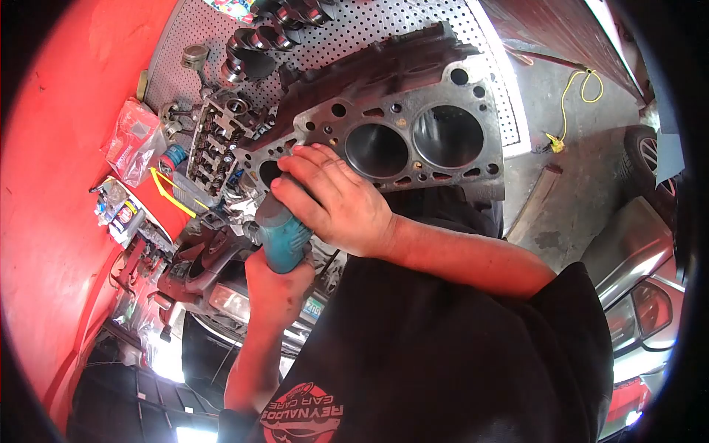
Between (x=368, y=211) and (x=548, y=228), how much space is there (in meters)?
1.696

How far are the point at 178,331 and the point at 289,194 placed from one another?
3.068 meters

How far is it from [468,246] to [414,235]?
67 mm

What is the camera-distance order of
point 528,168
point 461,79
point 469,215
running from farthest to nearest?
point 528,168, point 469,215, point 461,79

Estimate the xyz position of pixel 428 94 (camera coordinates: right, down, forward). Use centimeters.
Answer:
(7.4, -12.2, 16.9)

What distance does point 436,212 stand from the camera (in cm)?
40.7

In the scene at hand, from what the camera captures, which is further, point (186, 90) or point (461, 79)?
point (186, 90)

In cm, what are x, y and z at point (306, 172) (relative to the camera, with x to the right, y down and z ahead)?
(-3.7, -5.3, 20.5)

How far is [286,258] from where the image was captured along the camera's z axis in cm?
22.0

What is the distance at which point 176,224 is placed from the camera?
938 mm

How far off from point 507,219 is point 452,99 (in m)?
1.493

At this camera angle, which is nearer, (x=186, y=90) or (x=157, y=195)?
(x=186, y=90)

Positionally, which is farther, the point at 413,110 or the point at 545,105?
the point at 545,105

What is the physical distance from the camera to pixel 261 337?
22.2cm

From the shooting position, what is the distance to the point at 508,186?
1.056 meters

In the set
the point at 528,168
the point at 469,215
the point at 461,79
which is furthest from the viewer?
the point at 528,168

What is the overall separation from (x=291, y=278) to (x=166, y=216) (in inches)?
40.03

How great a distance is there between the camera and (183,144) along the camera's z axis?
0.679 m

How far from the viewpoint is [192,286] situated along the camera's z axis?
5.592 ft

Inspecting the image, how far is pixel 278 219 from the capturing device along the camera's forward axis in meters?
0.189

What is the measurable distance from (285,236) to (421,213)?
0.288 m

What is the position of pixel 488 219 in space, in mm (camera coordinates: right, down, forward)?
(275, -18, 381)

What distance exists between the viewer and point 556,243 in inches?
49.16
